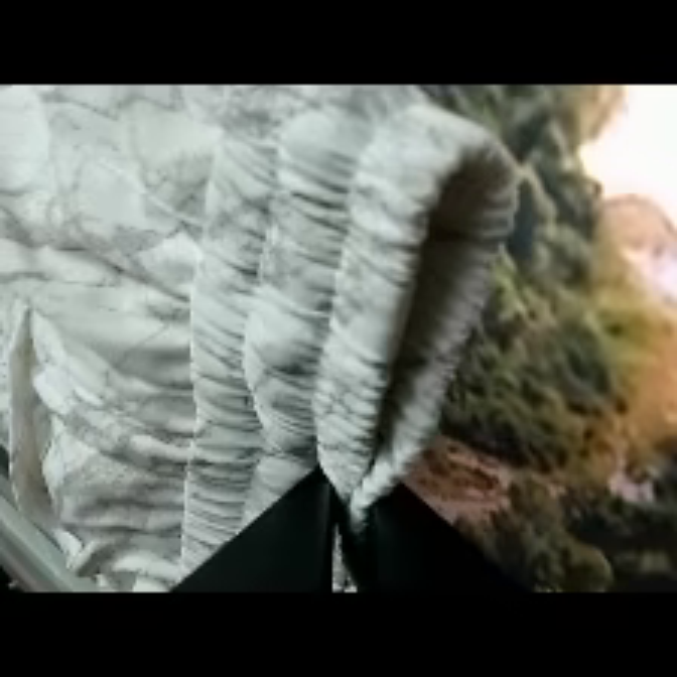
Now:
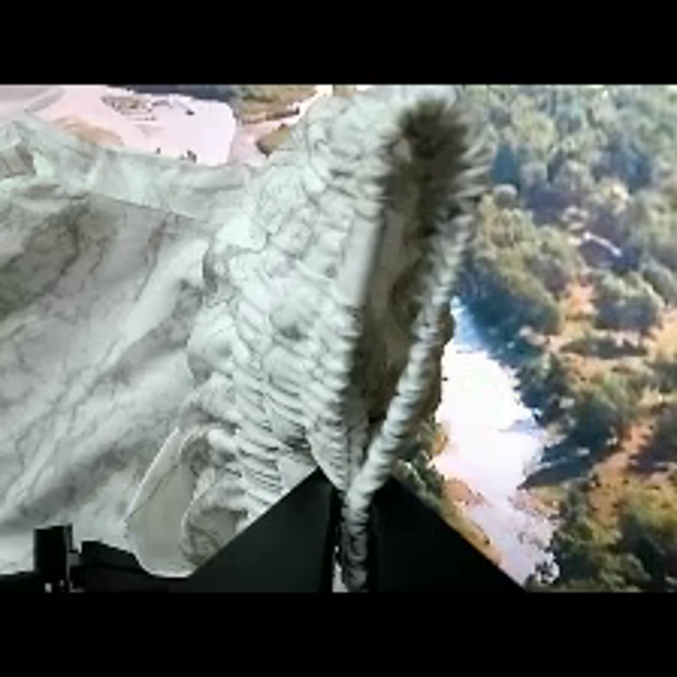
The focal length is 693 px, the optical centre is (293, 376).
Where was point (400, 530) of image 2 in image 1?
on the gripper
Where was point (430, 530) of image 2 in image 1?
on the gripper
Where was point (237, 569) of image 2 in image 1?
on the gripper
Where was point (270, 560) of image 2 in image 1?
on the gripper
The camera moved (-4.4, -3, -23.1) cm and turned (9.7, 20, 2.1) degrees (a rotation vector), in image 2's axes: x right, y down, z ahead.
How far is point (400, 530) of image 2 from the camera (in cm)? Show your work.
Same point in image 1: it moves with the camera, so can't triangulate
Estimated depth ~ 12.5 cm
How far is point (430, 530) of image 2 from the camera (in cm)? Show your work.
Same point in image 1: it moves with the camera, so can't triangulate
Estimated depth ~ 12.3 cm
